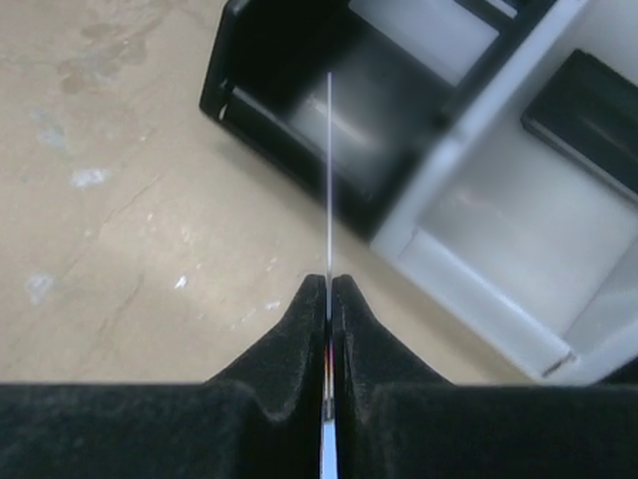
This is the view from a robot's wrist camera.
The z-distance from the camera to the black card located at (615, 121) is 30.3 cm.
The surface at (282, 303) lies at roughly 31.4 cm from the camera.
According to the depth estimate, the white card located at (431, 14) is 32.9 cm from the camera.
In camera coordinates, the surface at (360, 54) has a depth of 33.3 cm.
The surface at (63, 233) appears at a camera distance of 33.1 cm.
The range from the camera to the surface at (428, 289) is 27.8 cm.
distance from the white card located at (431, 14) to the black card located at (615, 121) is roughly 12.3 cm
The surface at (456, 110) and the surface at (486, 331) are 10.7 cm apart.
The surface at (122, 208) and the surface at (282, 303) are 11.1 cm apart.
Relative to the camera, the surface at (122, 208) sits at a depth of 33.1 cm.
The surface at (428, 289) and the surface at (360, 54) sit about 14.9 cm from each other.
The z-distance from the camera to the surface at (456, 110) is 24.4 cm.
